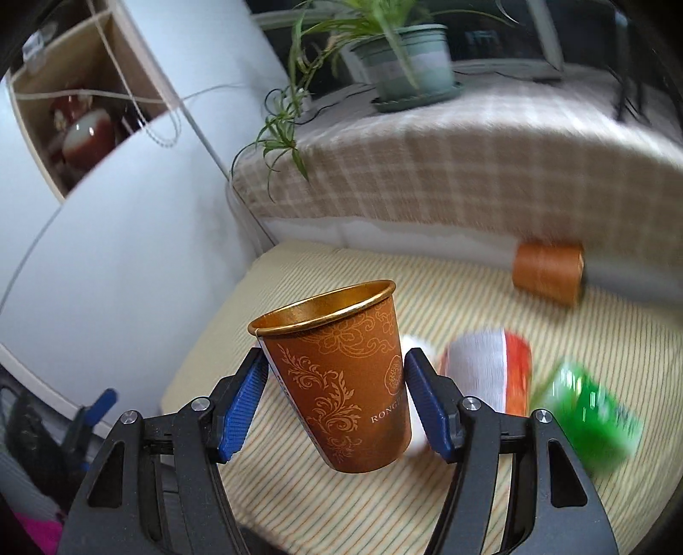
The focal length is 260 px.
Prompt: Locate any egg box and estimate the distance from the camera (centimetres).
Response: No egg box in view, so I can't say.

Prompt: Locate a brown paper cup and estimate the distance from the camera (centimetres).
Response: x=341, y=379, 8.6cm

